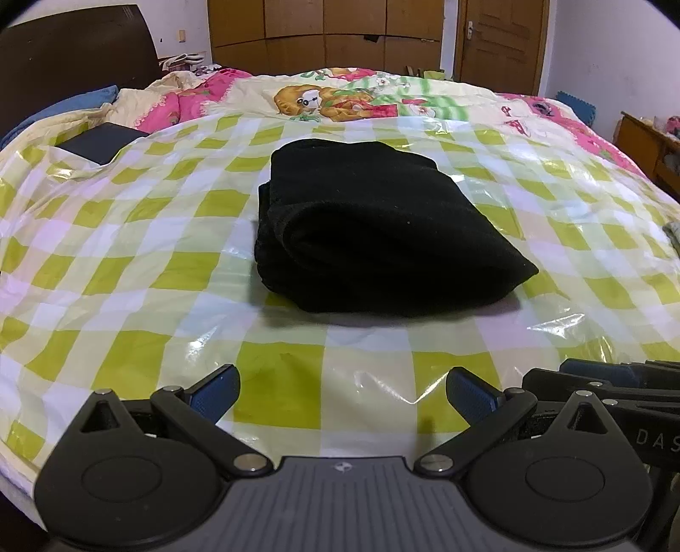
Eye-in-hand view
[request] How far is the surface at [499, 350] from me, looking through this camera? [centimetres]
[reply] 19.3 cm
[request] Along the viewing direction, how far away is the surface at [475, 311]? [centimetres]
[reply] 23.0 cm
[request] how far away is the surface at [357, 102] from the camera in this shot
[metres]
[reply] 0.653 m
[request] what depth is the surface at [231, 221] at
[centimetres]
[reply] 31.1 cm
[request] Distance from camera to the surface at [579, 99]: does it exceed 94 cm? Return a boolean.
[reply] True
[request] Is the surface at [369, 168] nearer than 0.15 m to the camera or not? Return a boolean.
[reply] False
